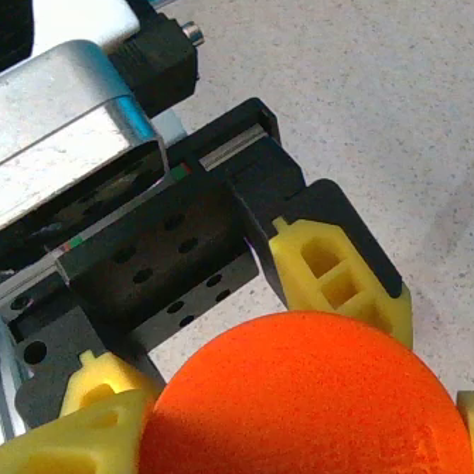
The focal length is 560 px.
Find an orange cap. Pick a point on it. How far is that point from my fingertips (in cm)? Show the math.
Where the fingertips would meet: pixel (310, 425), depth ≈ 9.3 cm
Orange cap: pixel (304, 433), depth ≈ 7.7 cm
Ahead = object depth - fingertip depth = 7.7 - 9.3 = -1.6 cm
Right of the fingertips ≈ -0.1 cm
Down from the fingertips ≈ -0.5 cm
Straight-line distance = √(ahead² + right² + down²) = √((-1.6)² + (-0.1)² + (-0.5)²) = 1.7 cm
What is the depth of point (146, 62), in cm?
10.9
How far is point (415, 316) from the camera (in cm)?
45.2
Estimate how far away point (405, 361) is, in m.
0.082
